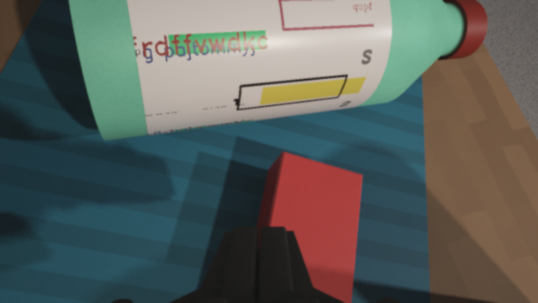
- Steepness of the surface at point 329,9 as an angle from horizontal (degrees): 23°
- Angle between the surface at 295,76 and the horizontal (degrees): 61°
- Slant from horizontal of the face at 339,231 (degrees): 0°
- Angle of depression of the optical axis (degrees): 64°
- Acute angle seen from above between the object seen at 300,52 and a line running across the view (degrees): 15°
